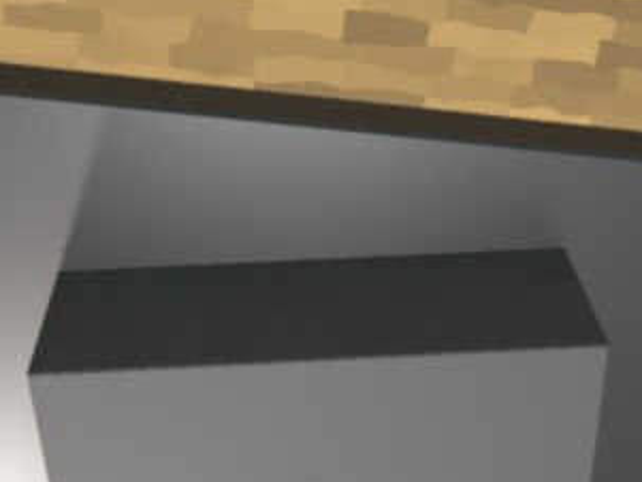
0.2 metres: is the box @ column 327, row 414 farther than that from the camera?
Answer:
Yes.
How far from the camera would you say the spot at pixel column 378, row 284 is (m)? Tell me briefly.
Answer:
0.437 metres.
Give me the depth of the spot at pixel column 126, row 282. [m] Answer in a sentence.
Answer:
It's about 0.443 metres away.
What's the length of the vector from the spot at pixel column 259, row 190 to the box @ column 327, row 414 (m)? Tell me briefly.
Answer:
About 0.094 metres.
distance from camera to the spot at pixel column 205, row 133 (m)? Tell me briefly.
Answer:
Roughly 0.425 metres.
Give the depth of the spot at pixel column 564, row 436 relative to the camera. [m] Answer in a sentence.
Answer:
The spot at pixel column 564, row 436 sits about 0.419 metres away.
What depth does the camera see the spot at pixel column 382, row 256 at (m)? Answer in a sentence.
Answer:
Its depth is about 0.455 metres.
